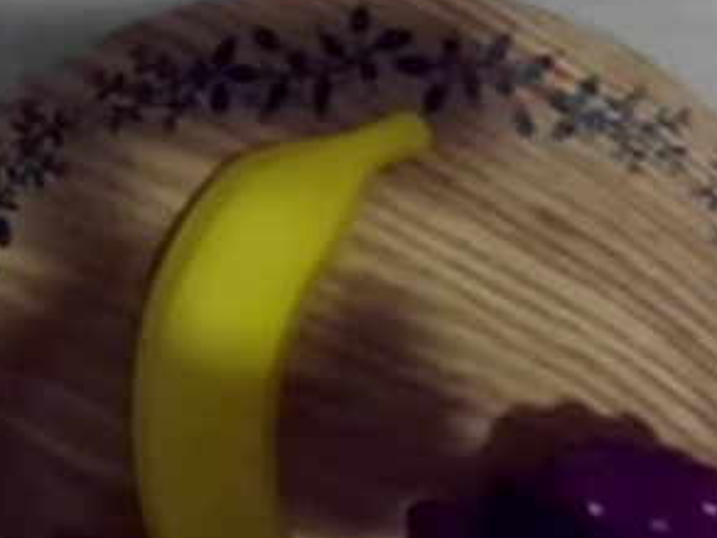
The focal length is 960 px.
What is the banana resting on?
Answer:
The banana is on a wood-grained surface decorated with dark leaves.
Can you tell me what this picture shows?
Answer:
A yellow banana, which looks like a toy, lies on a round wooden surface with a dark leafy border, with a shiny purple object in the lower right corner.
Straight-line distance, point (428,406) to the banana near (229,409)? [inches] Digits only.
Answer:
2.3
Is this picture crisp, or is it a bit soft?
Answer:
It is soft and blurry, with little fine detail.
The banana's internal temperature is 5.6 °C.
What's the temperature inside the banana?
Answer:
The banana's internal temperature is 5.6 °C.
